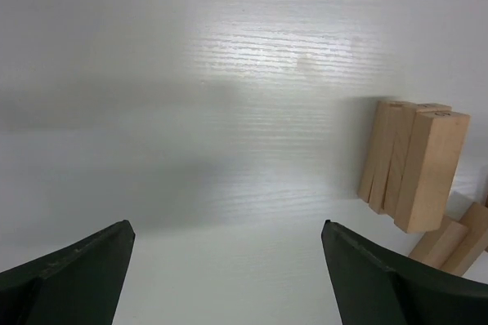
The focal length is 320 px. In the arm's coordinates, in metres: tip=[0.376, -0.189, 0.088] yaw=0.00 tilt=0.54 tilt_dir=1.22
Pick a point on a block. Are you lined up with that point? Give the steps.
Block: at (439, 131)
Going straight down, the gripper lands at: (206, 175)
Offset right in the image ≈ 0.126 m
Offset up in the image ≈ 0.035 m
Image right, in the arm's axes = (cos(yaw), sin(yaw)) = (cos(0.00), sin(0.00)) = (1.000, 0.000)
Image up, in the arm's axes = (-sin(yaw), cos(yaw)) = (0.000, 1.000)
Move = offset right × image right + offset up × image up = 0.126 × (1.000, 0.000) + 0.035 × (0.000, 1.000) = (0.126, 0.035) m
Goal = tip + move = (0.376, -0.189) + (0.126, 0.035) = (0.502, -0.154) m
Distance to move = √(0.126² + 0.035²) = 0.131 m
Lined up (within 0.02 m)? 0.131 ≥ 0.02, so no
